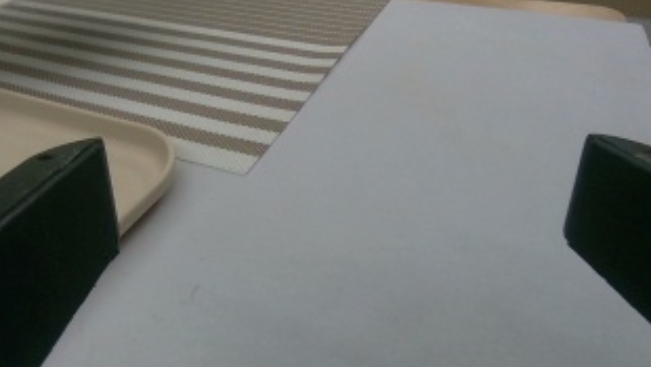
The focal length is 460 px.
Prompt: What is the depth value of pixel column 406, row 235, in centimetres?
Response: About 18.5 cm.

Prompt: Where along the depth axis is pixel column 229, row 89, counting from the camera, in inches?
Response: About 11.0 in.

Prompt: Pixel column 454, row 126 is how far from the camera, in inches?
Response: About 9.7 in.

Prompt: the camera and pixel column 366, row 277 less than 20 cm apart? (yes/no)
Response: Yes.

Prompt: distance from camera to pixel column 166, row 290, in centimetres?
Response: About 16.5 cm.

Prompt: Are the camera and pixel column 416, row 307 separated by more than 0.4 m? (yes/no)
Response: No.

